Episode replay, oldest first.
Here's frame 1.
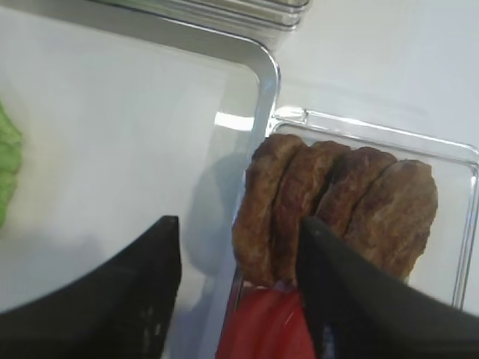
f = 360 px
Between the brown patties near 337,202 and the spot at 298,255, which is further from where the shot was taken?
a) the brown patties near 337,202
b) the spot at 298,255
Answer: a
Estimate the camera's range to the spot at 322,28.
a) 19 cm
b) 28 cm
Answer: b
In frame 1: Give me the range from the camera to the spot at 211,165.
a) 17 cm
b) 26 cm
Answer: b
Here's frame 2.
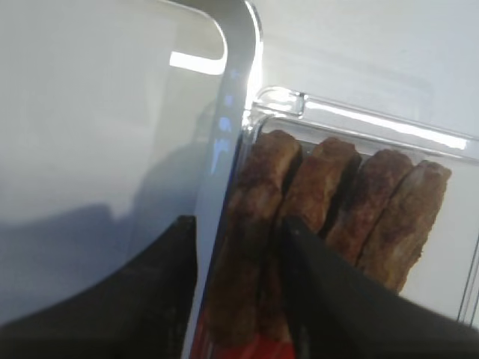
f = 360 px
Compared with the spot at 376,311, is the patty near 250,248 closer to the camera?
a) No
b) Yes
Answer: a
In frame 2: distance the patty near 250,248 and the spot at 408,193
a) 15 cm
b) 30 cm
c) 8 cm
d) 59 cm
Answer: c
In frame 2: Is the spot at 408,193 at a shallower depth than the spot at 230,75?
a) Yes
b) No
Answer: a
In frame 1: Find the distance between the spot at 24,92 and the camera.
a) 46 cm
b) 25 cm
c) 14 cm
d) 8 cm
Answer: b
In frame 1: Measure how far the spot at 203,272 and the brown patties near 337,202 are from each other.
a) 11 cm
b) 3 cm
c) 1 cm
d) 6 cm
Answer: a
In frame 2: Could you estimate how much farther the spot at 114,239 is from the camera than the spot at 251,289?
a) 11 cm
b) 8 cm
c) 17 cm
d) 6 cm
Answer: d
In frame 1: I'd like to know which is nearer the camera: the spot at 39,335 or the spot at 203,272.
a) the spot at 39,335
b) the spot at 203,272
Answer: a
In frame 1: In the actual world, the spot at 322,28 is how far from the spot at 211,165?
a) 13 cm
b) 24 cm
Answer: a
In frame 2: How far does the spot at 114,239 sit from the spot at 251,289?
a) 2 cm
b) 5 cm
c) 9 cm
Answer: c
